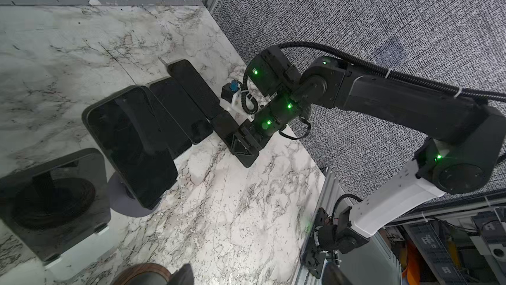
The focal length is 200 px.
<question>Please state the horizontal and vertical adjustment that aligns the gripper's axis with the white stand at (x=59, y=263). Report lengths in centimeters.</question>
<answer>24.2 to the left; 12.4 down</answer>
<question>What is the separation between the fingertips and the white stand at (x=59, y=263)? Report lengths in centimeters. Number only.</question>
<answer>29.2</answer>
